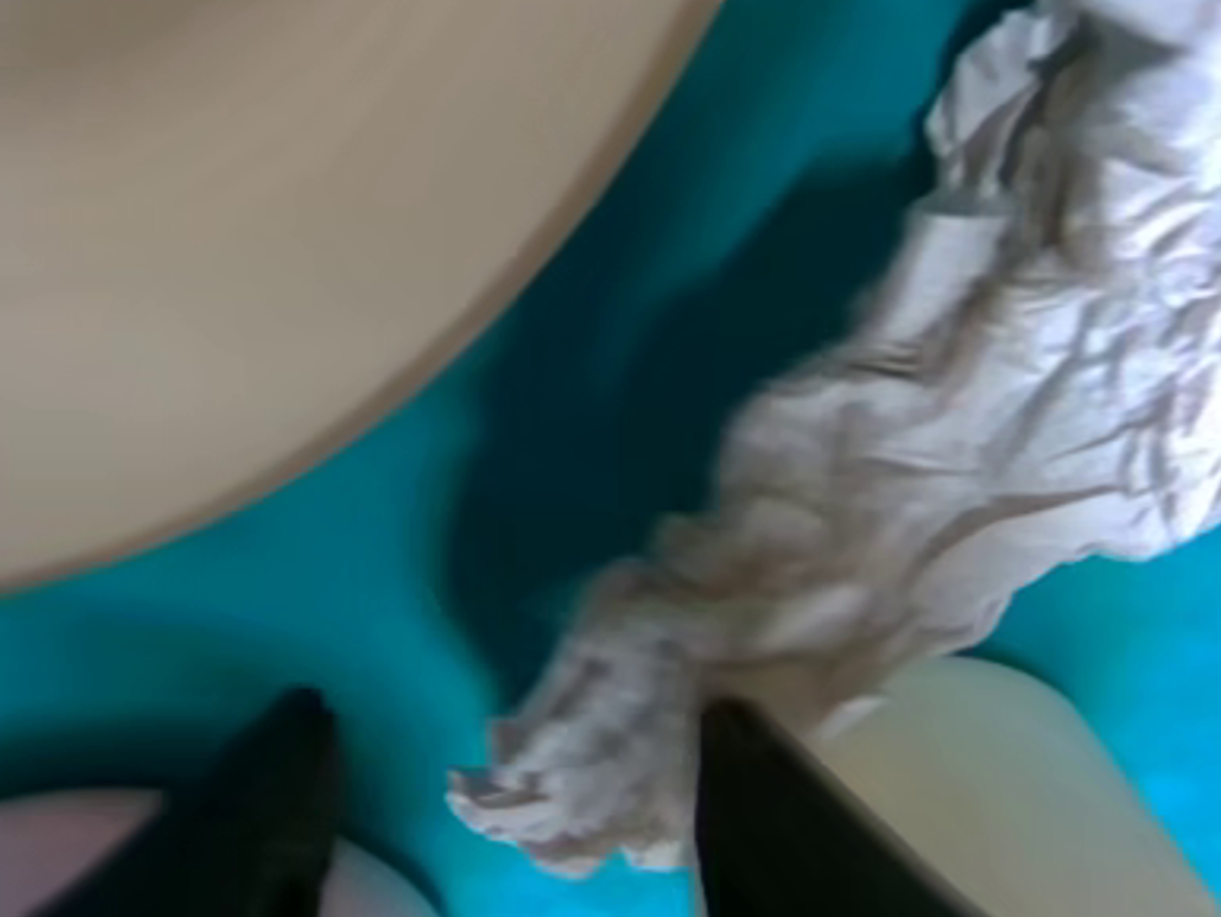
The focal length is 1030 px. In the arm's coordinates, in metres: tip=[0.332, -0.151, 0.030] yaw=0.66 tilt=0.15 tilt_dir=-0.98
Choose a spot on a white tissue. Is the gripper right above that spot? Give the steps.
White tissue: at (1168, 296)
Going straight down, the gripper lands at: (515, 497)
Error right in the image ≈ 0.057 m
Error up in the image ≈ 0.038 m
Image right, in the arm's axes = (cos(yaw), sin(yaw)) = (cos(0.66), sin(0.66)) = (0.790, 0.613)
Image up, in the arm's axes = (-sin(yaw), cos(yaw)) = (-0.613, 0.790)
Move = error right × image right + error up × image up = 0.057 × (0.790, 0.613) + 0.038 × (-0.613, 0.790) = (0.022, 0.065) m
New position = tip + move = (0.332, -0.151) + (0.022, 0.065) = (0.354, -0.086) m
Length of the move = √(0.022² + 0.065²) = 0.069 m
Lined up (within 0.02 m)? 0.069 ≥ 0.02, so no
